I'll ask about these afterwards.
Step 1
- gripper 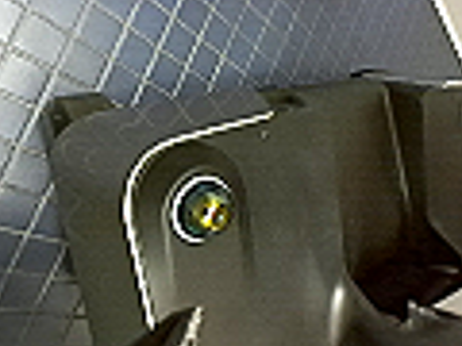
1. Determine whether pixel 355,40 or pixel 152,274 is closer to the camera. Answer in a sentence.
From the camera's viewpoint, the closer of pixel 355,40 and pixel 152,274 is pixel 152,274.
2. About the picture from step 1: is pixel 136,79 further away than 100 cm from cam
No.
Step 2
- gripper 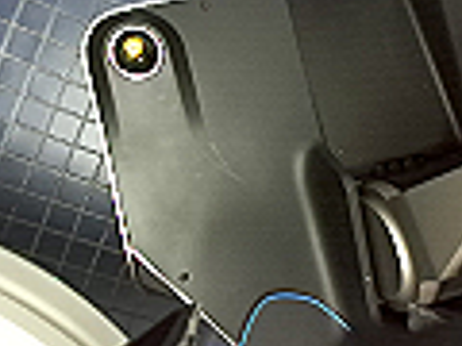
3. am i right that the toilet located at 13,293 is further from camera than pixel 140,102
No.
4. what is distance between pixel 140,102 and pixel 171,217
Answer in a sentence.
A string stretched from pixel 140,102 to pixel 171,217 would measure 12.4 cm.
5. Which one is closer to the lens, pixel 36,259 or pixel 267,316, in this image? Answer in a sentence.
Comparing pixel 36,259 with pixel 267,316, the nearer to the camera is pixel 267,316.
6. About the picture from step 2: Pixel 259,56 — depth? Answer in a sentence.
Measured from the camera, pixel 259,56 is 38.2 cm away.
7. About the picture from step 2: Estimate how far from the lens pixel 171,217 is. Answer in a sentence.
Pixel 171,217 sits 35.7 cm from the camera.
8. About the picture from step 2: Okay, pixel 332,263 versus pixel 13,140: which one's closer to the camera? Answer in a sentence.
In the comparison between pixel 332,263 and pixel 13,140, the closer to the camera is pixel 332,263.
